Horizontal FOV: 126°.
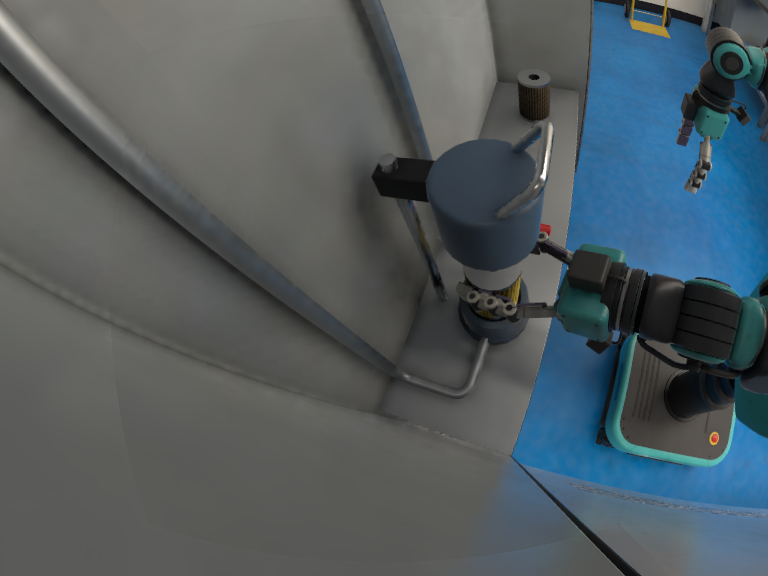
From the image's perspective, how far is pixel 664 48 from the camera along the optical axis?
1861 millimetres

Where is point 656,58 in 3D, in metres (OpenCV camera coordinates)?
(2.288, -1.927, 1.835)

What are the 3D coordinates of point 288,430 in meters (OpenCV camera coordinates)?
(-0.037, 0.055, 0.125)

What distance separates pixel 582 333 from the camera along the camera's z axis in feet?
0.994

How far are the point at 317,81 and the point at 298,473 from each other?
0.852ft

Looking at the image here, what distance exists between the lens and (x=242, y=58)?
0.554 feet

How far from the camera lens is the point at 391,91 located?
33.1 cm

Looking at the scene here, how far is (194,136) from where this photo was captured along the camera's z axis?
0.527ft

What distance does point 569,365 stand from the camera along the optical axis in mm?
1288

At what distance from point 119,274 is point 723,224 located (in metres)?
2.285

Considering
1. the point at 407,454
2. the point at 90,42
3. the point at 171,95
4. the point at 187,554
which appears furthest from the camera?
the point at 407,454

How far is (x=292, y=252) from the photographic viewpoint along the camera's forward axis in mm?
263

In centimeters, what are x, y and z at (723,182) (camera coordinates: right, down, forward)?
(202.4, -62.9, 130.7)

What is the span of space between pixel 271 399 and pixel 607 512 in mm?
289

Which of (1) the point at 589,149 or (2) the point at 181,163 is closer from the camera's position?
(2) the point at 181,163

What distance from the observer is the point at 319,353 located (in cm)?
33.1

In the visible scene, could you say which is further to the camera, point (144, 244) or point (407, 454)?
point (407, 454)

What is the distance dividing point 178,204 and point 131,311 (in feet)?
0.209

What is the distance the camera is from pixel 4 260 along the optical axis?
3.26 inches

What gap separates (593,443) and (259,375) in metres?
1.388

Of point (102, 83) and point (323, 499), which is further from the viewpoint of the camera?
point (102, 83)

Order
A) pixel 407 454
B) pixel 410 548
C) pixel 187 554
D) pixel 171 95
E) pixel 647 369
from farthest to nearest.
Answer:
pixel 647 369
pixel 407 454
pixel 171 95
pixel 410 548
pixel 187 554

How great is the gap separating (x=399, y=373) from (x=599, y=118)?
2.207 metres
